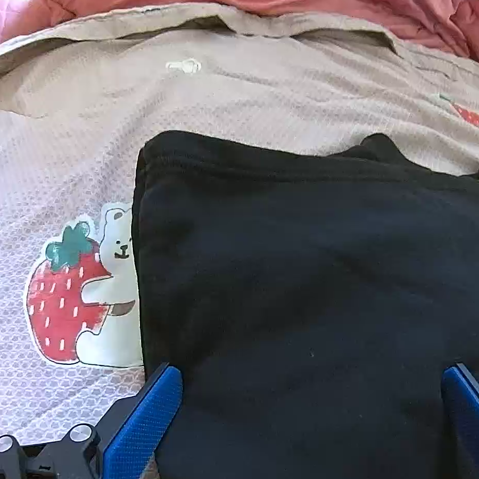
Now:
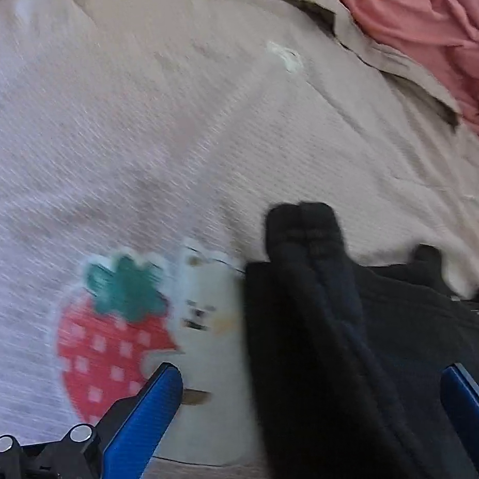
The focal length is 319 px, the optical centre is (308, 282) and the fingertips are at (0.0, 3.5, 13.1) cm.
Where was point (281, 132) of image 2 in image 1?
[184, 112]
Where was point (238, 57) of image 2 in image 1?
[140, 85]
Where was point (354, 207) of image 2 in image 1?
[267, 135]
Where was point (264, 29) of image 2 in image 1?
[162, 57]
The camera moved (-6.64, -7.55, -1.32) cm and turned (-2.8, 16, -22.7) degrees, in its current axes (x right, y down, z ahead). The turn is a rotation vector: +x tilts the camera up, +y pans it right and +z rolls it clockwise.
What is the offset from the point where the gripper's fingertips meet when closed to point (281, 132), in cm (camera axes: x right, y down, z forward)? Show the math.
Same point in image 1: (184, 112)
Lens distortion: too large to triangulate
Depth by eye ≈ 17.5 cm
Right of the camera ≈ -1.6 cm
Down from the camera ≈ -8.9 cm
Offset = (right, down, depth) − fingertips = (-1.6, -8.9, 17.5) − (0.0, 3.5, 13.1) = (-1.6, -12.4, 4.4) cm
Between the fingers? no
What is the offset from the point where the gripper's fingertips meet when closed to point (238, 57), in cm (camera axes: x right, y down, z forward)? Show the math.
Same point in image 1: (140, 85)
Lens distortion: too large to triangulate
Depth by eye ≈ 16.6 cm
Right of the camera ≈ -4.6 cm
Down from the camera ≈ -14.6 cm
Offset = (right, down, depth) − fingertips = (-4.6, -14.6, 16.6) − (0.0, 3.5, 13.1) = (-4.6, -18.1, 3.5) cm
Between the fingers? no
